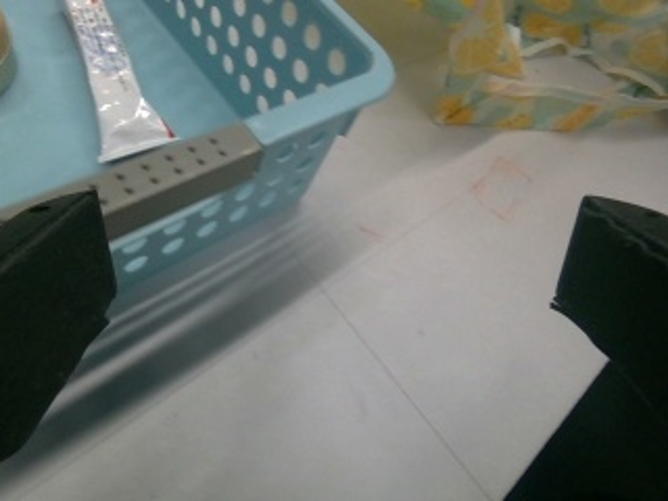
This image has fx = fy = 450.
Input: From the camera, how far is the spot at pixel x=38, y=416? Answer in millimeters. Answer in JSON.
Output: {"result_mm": 64}
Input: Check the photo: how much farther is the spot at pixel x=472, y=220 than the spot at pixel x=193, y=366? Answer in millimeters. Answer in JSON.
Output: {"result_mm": 82}
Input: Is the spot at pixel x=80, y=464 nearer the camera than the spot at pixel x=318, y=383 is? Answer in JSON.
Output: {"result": true}
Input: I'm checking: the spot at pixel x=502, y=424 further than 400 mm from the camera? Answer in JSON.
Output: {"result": false}
